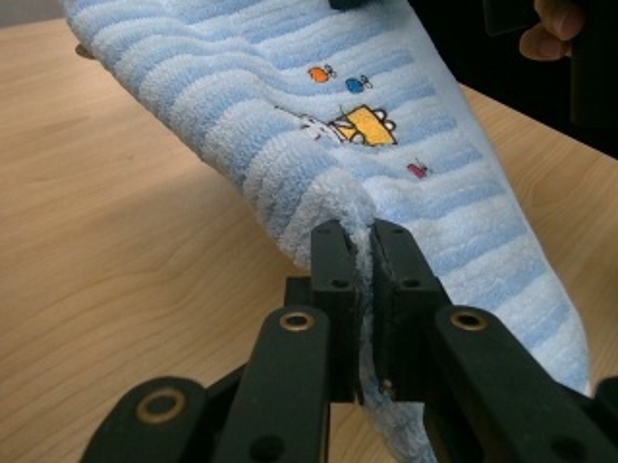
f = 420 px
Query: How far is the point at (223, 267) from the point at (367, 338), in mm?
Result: 148 millimetres.
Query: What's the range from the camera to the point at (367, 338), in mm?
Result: 97 millimetres.
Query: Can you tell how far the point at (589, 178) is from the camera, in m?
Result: 0.326 metres.
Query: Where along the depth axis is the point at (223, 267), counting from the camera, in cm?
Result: 23.1 centimetres.
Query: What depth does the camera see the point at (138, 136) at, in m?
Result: 0.305 metres.
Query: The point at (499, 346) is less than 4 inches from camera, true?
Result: Yep.
